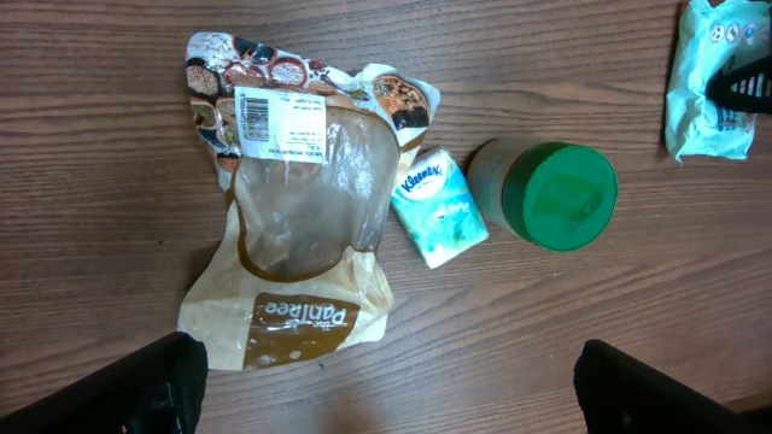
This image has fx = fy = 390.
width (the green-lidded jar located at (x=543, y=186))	2.4 inches
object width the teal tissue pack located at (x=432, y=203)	2.0 inches
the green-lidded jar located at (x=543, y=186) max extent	3.7 inches
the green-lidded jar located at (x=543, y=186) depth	9.0 inches
